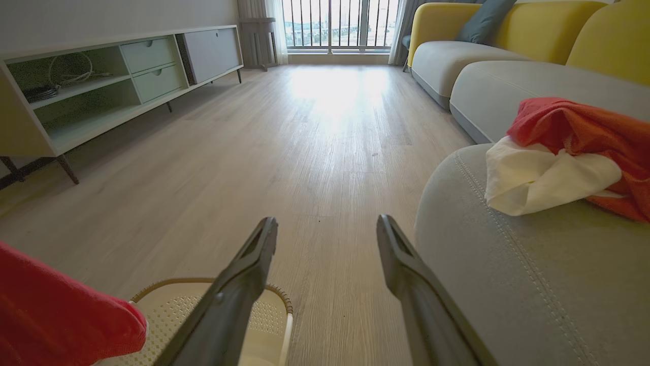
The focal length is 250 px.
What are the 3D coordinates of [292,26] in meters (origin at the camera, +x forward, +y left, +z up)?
(3.496, 0.443, 2.196)

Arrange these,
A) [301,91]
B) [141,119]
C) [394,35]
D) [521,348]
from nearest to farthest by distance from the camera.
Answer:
[521,348] → [141,119] → [301,91] → [394,35]

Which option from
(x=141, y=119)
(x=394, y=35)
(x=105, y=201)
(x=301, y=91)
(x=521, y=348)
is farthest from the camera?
(x=394, y=35)

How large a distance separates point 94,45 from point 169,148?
531 millimetres

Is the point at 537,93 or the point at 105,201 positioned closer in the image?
the point at 537,93

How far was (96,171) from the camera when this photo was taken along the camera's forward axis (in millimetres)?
1152

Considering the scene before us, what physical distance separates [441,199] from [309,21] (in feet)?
12.352

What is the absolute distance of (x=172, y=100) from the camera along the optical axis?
208.8 cm

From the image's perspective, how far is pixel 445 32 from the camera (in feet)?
7.709

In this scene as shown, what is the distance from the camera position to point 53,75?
1.097 meters

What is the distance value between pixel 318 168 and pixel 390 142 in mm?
446

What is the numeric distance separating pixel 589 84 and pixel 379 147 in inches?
31.29

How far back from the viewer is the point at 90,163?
1214 millimetres

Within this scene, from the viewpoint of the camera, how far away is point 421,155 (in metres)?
1.180

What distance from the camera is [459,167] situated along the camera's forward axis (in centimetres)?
44.2

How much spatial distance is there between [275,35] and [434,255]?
3454 millimetres

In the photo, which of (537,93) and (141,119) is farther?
(141,119)

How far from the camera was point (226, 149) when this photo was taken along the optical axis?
4.219ft

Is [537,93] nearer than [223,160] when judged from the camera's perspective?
Yes

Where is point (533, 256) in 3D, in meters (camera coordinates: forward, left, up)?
(0.262, -0.224, -0.079)

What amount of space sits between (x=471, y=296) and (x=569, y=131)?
8.89 inches

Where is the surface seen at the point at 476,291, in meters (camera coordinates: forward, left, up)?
(0.321, -0.197, -0.141)

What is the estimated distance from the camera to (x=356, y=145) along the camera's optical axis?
1300 millimetres
